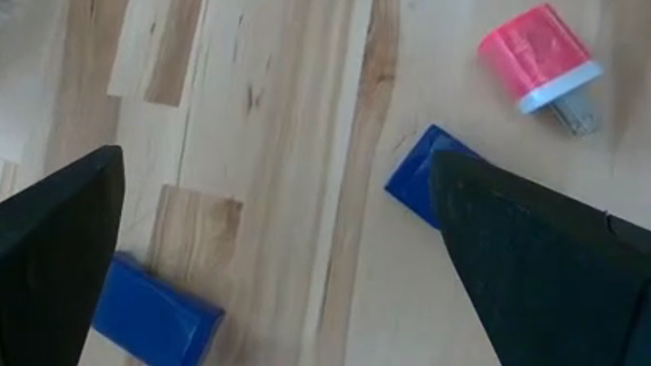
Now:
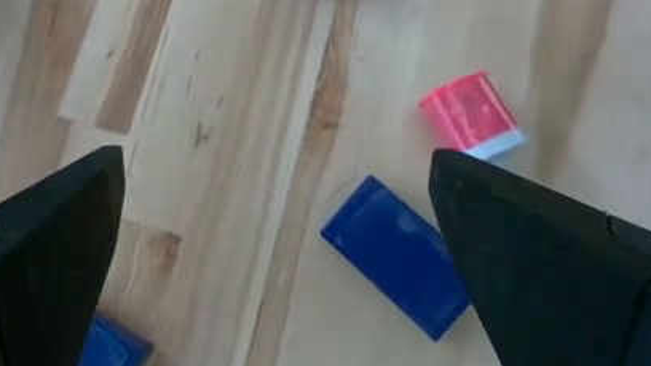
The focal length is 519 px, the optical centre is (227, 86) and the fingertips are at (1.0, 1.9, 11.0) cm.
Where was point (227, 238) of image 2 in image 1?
[289, 200]
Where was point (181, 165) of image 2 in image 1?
[235, 131]
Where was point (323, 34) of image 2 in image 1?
out of view
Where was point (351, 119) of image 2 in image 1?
[407, 68]
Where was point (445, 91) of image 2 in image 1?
[508, 29]
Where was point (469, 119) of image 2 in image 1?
[537, 55]
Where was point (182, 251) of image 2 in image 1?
[244, 216]
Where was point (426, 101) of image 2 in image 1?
[487, 41]
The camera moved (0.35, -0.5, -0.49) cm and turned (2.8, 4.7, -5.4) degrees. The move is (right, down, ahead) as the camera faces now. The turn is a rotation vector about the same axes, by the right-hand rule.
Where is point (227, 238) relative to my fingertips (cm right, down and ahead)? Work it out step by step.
Same point in image 1: (289, 200)
Lens distortion: small
With the camera's turn undone = (289, 200) rotated by (-2.8, -4.7, 5.4) degrees = (234, 230)
Disparity in y = 230 − 238 = -8 px, too small to triangulate
Depth ≈ 24.8 cm
Right of the camera = (x − centre x) × depth ÷ focal length = (227 − 227) × 24.8 ÷ 519 = 0.0 cm
Down from the camera = (y − centre y) × depth ÷ focal length = (238 − 86) × 24.8 ÷ 519 = 7.3 cm
From the fingertips = (right, down, depth) − fingertips = (0.0, 7.3, 24.8) − (1.0, 1.9, 11.0) = (-1.0, 5.4, 13.8) cm
If I closed now, would that point be between the fingertips? no
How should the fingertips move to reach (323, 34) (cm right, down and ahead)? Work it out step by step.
Same point in image 1: out of view, so can't triangulate
Depth ≈ 26.5 cm
Right of the camera = (x − centre x) × depth ÷ focal length = (323 − 227) × 26.5 ÷ 519 = 4.9 cm
Down from the camera = (y − centre y) × depth ÷ focal length = (34 − 86) × 26.5 ÷ 519 = -2.7 cm
From the fingertips = (right, down, depth) − fingertips = (4.9, -2.7, 26.5) − (1.0, 1.9, 11.0) = (3.9, -4.6, 15.5) cm
If I closed now, would that point be between the fingertips? no
